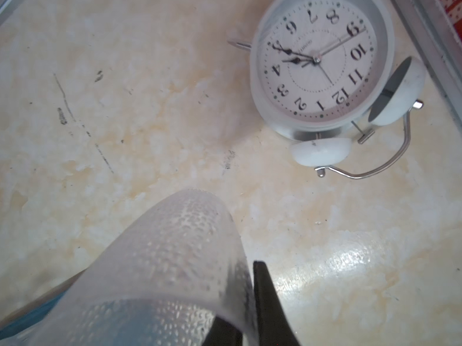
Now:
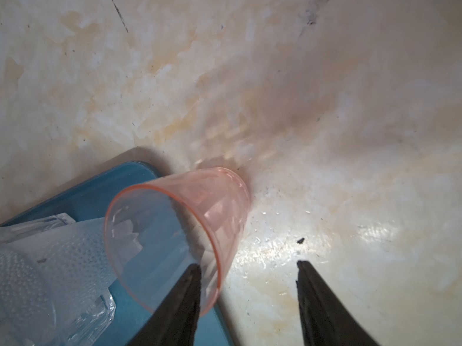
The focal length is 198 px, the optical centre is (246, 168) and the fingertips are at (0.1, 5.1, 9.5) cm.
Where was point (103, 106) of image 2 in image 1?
[95, 221]
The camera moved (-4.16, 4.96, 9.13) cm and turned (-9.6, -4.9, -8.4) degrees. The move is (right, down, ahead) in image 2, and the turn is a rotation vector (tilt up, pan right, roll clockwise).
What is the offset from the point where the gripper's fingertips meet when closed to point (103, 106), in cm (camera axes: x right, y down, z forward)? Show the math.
Same point in image 1: (95, 221)
Lens distortion: small, but non-square pixels can throw off triangulation
Depth ≈ 19.7 cm
Right of the camera ≈ -14.2 cm
Down from the camera ≈ -5.8 cm
From the fingertips = (right, down, depth) - fingertips = (-14.2, -5.8, 19.7) - (0.1, 5.1, 9.5) = (-14.3, -10.9, 10.2) cm
Between the fingers? no
